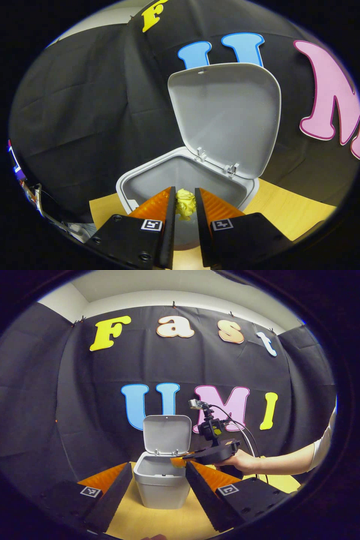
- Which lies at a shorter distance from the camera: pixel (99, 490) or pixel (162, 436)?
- Pixel (99, 490).
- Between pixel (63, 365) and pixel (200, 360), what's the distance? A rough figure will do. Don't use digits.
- Ninety-one centimetres.
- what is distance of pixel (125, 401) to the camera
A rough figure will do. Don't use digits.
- Sixty-four centimetres.
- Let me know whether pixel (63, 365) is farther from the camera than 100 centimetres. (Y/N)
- N.
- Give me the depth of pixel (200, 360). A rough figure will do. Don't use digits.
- Sixty-six centimetres.
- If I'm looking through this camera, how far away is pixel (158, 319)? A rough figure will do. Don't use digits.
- Sixty-one centimetres.
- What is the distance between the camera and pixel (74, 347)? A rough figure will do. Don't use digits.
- Fifty-one centimetres.
